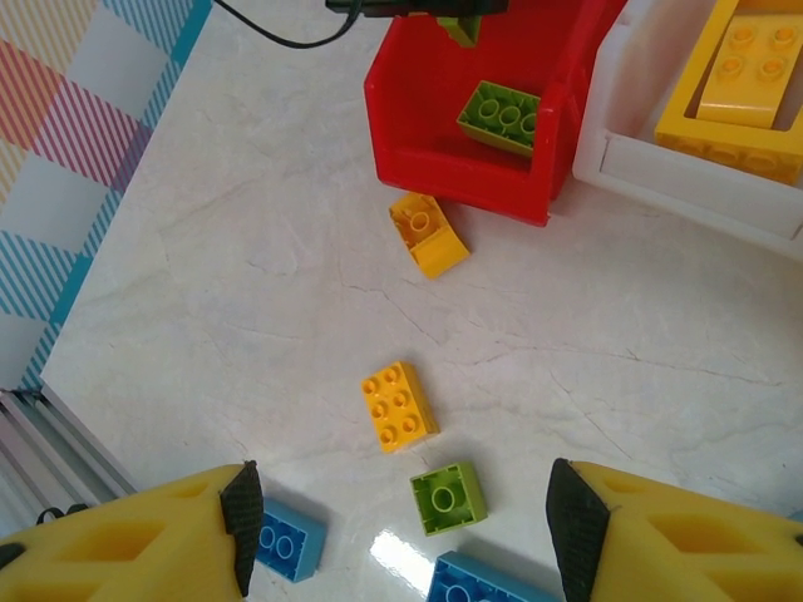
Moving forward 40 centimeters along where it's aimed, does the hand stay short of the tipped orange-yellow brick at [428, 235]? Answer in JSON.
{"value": false}
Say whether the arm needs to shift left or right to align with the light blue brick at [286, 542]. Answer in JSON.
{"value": "left"}
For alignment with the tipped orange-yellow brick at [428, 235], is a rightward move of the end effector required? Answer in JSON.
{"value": true}
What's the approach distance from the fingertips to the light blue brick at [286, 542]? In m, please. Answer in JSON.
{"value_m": 0.147}
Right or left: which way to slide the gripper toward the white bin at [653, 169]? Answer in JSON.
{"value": "right"}
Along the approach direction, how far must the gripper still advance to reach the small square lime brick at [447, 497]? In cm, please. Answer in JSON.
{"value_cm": 13.0}
